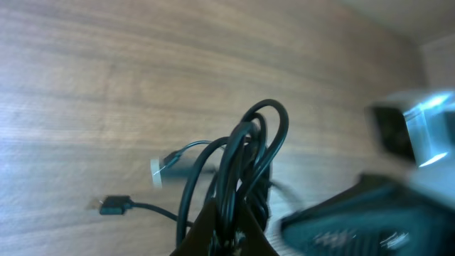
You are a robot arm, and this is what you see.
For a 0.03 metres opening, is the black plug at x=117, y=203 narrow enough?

Yes

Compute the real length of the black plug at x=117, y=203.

close to 0.030 metres

